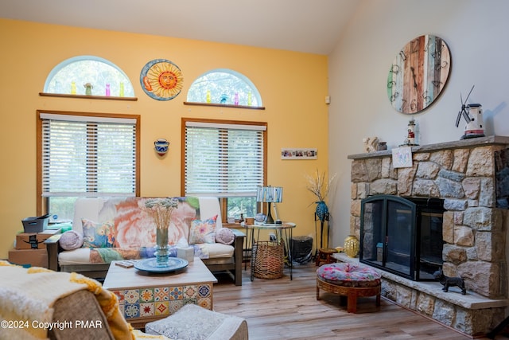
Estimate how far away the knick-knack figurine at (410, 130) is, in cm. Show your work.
Endpoints: (411, 119), (411, 145)
Actual span ~ 27.9 cm
Apparent span = 145 - 119 = 26 px
Focal length ~ 330 px
Distance = focal length * actual span / apparent span = 330 * 27.9 / 26 = 354.1 cm
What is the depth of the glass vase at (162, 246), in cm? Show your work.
Endpoints: (162, 227), (162, 265)
Actual span ~ 32.8 cm
Apparent span = 265 - 227 = 38 px
Distance = focal length * actual span / apparent span = 330 * 32.8 / 38 = 284.8 cm
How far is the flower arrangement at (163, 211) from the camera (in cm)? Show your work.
Endpoints: (144, 205), (178, 205)
Actual span ~ 28.9 cm
Apparent span = 178 - 144 = 34 px
Distance = focal length * actual span / apparent span = 330 * 28.9 / 34 = 280.5 cm
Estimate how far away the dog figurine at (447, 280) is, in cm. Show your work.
Endpoints: (433, 276), (466, 289)
Actual span ~ 29.4 cm
Apparent span = sqrt((466 - 433)**2 + (289 - 276)**2) = 35 px
Distance = focal length * actual span / apparent span = 330 * 29.4 / 35 = 277.2 cm
